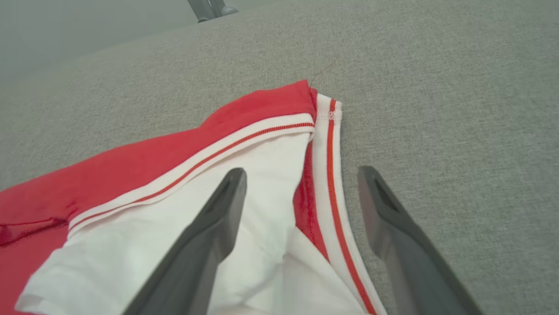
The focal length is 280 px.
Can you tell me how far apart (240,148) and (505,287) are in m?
0.149

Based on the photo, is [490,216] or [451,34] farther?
[451,34]

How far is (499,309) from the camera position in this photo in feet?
0.375

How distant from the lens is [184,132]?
20.9 cm

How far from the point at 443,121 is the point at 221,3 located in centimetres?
61.2

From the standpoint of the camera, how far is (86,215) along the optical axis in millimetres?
184

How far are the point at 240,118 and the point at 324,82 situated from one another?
7.4 cm

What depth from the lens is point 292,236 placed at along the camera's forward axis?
0.139m

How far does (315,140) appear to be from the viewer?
17.2 centimetres

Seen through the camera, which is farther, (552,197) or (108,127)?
(108,127)

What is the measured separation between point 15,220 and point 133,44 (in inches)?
9.59

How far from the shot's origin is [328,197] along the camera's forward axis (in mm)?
154

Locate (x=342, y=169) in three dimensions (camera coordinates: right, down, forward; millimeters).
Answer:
(38, 7, 168)

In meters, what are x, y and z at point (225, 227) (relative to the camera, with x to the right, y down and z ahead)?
(-0.016, 0.021, 0.084)

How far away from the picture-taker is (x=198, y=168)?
0.180 meters

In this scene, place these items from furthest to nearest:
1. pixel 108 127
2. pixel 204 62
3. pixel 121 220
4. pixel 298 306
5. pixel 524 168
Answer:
pixel 204 62, pixel 108 127, pixel 121 220, pixel 524 168, pixel 298 306

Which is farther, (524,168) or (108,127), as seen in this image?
(108,127)

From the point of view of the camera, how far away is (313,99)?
18.6 cm

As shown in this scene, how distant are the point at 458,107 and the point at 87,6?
774 mm

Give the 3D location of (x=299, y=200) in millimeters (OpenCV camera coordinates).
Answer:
(11, 24, 157)

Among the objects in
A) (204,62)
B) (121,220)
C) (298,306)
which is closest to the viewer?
(298,306)

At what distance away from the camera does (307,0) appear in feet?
1.044

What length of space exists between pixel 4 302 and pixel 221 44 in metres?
0.266
